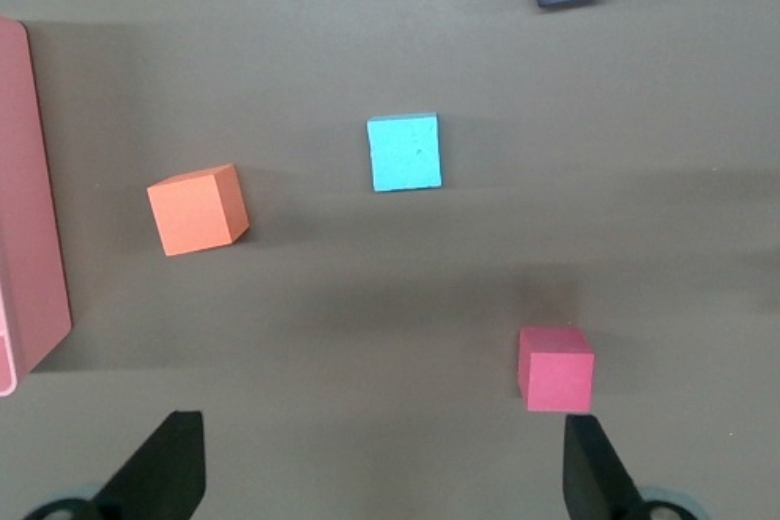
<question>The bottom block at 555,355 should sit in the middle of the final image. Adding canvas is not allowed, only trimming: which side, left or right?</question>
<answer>left</answer>
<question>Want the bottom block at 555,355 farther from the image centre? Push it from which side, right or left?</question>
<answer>left</answer>
